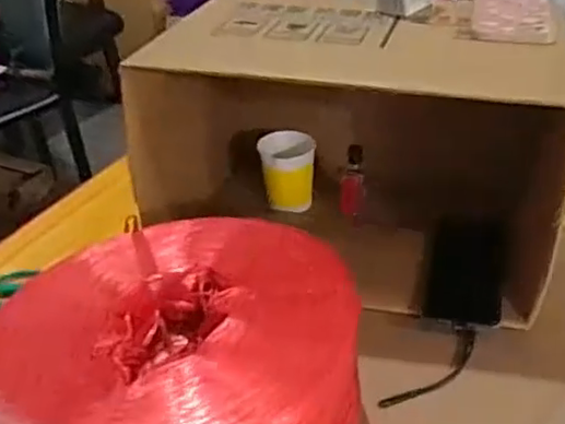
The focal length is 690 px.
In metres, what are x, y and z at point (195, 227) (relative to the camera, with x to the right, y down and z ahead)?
(-0.076, 0.014, 0.627)

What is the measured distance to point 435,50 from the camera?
25.84 inches

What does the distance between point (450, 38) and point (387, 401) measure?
1.181ft

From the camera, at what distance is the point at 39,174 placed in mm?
2509

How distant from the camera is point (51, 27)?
82.98 inches

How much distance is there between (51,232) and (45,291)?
403 millimetres

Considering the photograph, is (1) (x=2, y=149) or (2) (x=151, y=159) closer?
(2) (x=151, y=159)

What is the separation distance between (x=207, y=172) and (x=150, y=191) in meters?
0.073

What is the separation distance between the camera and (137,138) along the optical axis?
2.232ft

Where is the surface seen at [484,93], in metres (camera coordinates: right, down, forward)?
(0.179, -0.105, 0.591)

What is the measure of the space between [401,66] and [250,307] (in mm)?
275

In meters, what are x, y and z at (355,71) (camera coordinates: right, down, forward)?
(0.069, -0.132, 0.641)

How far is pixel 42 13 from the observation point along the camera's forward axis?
204.0 cm

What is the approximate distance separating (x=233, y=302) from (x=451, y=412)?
0.225 metres

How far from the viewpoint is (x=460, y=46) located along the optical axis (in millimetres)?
659

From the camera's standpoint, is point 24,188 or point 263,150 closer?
point 263,150

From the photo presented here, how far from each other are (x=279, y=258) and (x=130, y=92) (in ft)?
0.699

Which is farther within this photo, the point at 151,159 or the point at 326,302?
the point at 151,159

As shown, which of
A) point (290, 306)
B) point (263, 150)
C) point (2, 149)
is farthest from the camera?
point (2, 149)

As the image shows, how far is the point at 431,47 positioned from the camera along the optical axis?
664mm

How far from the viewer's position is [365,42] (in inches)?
26.63

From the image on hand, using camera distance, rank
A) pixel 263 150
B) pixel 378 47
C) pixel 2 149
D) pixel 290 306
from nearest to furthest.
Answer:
pixel 290 306 → pixel 378 47 → pixel 263 150 → pixel 2 149

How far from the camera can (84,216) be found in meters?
0.973
